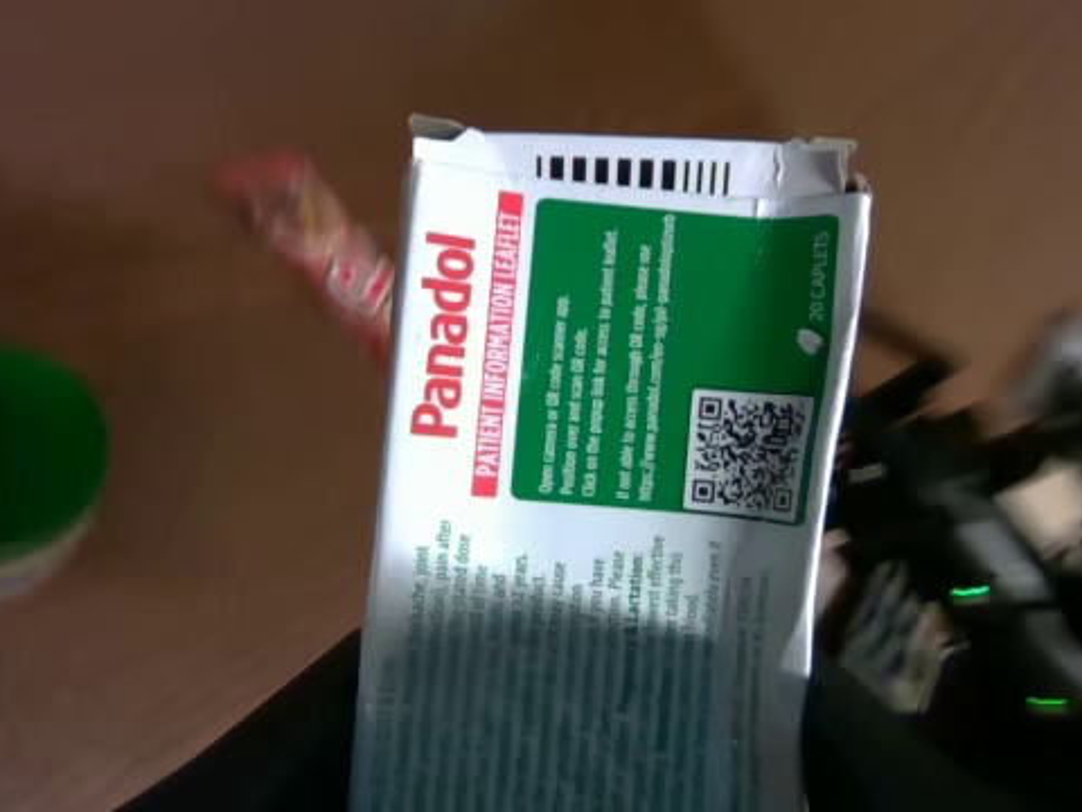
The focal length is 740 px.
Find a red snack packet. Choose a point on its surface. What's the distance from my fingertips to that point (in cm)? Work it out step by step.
Where the fingertips would meet: pixel (555, 666), depth ≈ 9.5 cm
Red snack packet: pixel (273, 181), depth ≈ 40.9 cm
Ahead = object depth − fingertip depth = 40.9 − 9.5 = 31.4 cm
Right of the fingertips ≈ -16.1 cm
Down from the fingertips ≈ -16.0 cm
Straight-line distance = √(ahead² + right² + down²) = √(31.4² + (-16.1)² + (-16.0)²) = 38.7 cm
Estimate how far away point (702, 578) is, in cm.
7.1
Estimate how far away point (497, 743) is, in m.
0.07
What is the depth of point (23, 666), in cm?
26.3
